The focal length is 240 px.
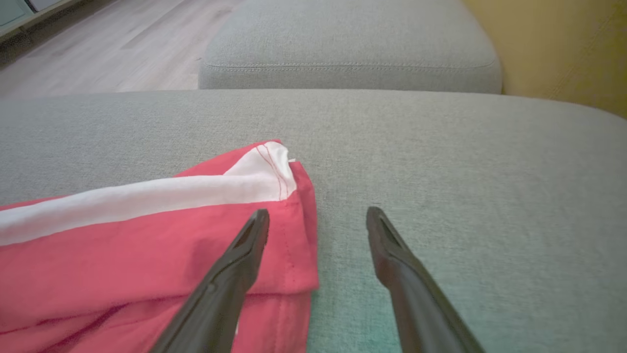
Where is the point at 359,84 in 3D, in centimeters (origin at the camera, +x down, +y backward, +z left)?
(-18.3, -39.3, -7.4)

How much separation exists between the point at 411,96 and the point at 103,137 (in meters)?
0.324

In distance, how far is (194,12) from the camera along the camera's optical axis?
1.595 metres

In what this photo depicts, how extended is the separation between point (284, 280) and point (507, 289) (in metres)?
0.126

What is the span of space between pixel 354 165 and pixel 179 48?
1.526 metres

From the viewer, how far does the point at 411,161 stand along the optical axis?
0.193 m

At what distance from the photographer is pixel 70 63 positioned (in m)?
1.283

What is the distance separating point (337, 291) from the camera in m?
0.135

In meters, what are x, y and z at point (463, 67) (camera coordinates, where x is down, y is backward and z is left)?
(-0.205, -0.375, -0.238)

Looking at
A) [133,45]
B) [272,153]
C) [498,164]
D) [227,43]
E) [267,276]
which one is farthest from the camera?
[133,45]

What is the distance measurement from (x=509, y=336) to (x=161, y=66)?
151.7 cm

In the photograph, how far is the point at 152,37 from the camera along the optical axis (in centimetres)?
139.7

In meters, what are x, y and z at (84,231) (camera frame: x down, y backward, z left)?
(0.020, -0.134, 0.131)

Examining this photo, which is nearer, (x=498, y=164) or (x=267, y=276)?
(x=267, y=276)

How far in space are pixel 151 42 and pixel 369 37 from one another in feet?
5.020

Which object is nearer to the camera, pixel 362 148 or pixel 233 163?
pixel 233 163

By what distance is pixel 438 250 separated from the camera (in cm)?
14.8

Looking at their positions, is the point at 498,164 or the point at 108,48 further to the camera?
the point at 108,48

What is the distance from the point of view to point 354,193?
0.572 feet

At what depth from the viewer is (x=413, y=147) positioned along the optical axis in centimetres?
20.3

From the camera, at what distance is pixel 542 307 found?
12.7 cm

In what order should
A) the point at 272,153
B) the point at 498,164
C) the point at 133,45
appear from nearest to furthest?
the point at 272,153 < the point at 498,164 < the point at 133,45

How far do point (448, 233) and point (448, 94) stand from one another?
196 mm
